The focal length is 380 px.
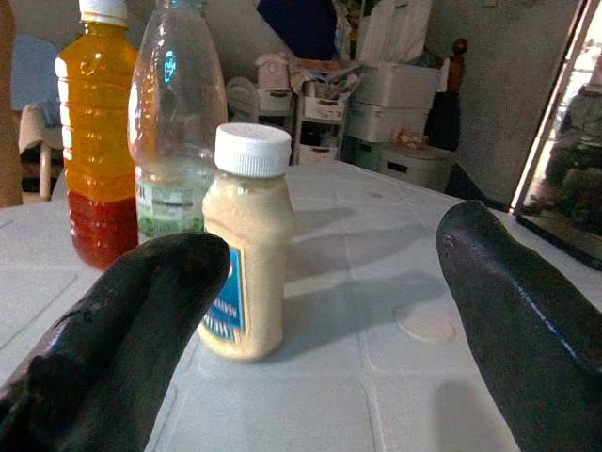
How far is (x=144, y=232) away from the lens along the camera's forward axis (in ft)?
0.817

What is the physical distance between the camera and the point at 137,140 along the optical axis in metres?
0.235

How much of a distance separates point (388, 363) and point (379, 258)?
5.84 inches

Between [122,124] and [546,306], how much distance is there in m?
0.271

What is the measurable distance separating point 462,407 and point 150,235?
21.3 centimetres

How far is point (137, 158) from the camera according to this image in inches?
9.39

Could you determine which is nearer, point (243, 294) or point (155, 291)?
point (155, 291)

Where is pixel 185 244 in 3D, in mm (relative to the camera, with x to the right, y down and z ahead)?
(-25, 5, 83)

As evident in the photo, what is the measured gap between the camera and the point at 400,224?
0.472m

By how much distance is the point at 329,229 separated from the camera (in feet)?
1.401

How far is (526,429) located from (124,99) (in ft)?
0.906

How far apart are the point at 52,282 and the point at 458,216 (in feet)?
0.929

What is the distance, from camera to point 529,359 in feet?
0.215

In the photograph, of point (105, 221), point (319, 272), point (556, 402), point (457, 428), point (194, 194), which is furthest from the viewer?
point (319, 272)

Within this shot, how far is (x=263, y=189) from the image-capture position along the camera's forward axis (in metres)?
0.191

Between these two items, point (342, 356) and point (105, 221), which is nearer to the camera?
point (342, 356)

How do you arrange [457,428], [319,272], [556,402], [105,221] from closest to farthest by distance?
[556,402] < [457,428] < [105,221] < [319,272]

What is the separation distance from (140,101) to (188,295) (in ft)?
0.605

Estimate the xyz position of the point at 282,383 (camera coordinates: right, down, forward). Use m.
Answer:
(-0.010, 0.091, 0.212)

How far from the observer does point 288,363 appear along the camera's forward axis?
22.7cm

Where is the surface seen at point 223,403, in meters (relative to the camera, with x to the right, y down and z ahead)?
(-0.040, 0.094, 0.195)

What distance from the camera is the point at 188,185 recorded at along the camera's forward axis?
0.774ft
